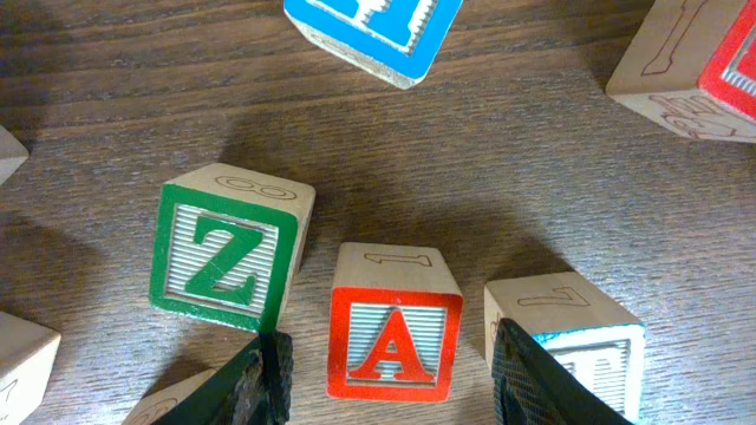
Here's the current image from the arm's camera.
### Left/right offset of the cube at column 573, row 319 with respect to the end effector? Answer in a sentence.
I need to move sideways to line up with the cube at column 573, row 319, and the move is 5.0 centimetres to the right.

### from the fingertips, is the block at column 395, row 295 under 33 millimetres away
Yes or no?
Yes.

